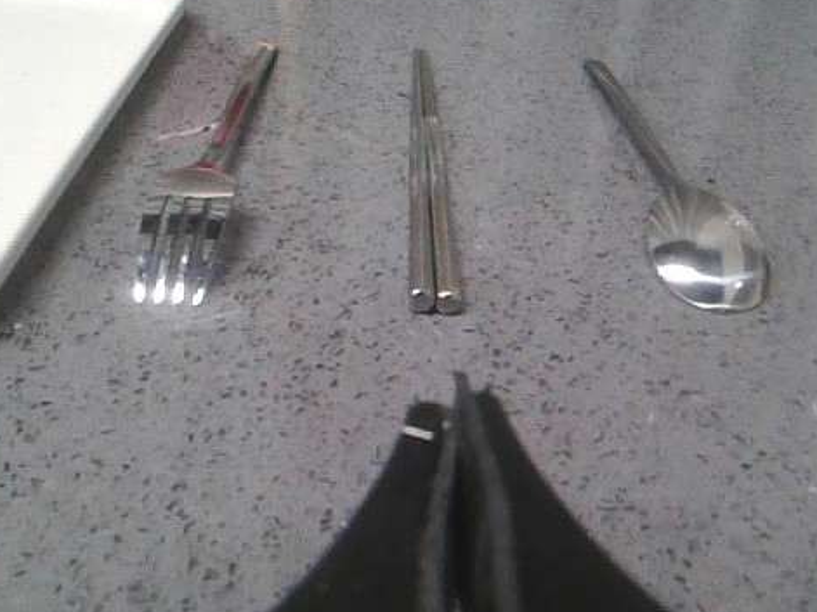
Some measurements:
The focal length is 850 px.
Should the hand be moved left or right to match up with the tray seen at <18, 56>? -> Left for the tray seen at <18, 56>.
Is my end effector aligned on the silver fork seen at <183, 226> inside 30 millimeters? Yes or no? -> No
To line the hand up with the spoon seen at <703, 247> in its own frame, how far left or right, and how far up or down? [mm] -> Go 79 millimeters to the right and 29 millimeters down.
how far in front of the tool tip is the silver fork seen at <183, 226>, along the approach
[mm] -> 130 millimeters.
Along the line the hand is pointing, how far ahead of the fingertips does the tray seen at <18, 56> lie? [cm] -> Something like 24.3 centimeters.
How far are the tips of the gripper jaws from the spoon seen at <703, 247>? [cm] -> approx 17.7 centimeters
